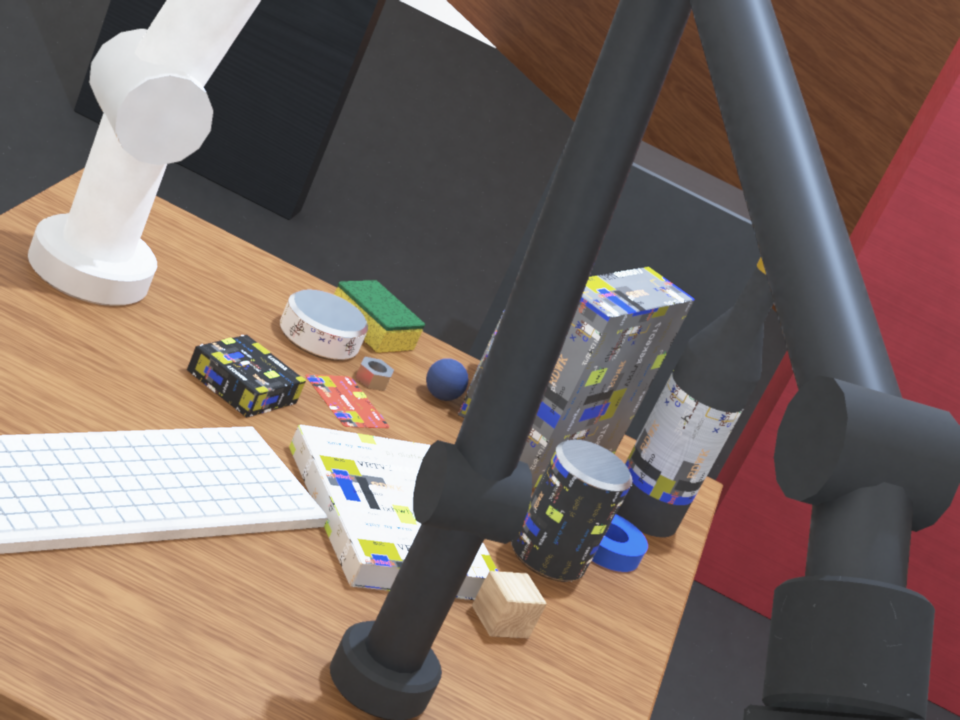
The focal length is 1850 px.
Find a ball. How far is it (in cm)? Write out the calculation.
Position in the image: (447, 379)
Endpoints: (426, 379), (467, 379)
Size in the image = 467 − 426 = 41 px
True size ≈ 4.1 cm
Distance = focal length × true size / size in the image = 1850 × 4.1 / 41 = 185.0 cm
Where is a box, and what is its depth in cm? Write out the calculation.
Position in the image: (246, 375)
Endpoints: (205, 344), (286, 406)
Size in the image = √((286 − 205)² + (406 − 344)²) = 102 px
True size ≈ 9.4 cm
Distance = focal length × true size / size in the image = 1850 × 9.4 / 102 = 170.5 cm
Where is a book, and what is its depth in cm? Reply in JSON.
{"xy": [369, 503], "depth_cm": 159.4}
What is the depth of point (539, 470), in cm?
177.5
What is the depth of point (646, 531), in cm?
180.0
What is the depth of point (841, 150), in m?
5.024
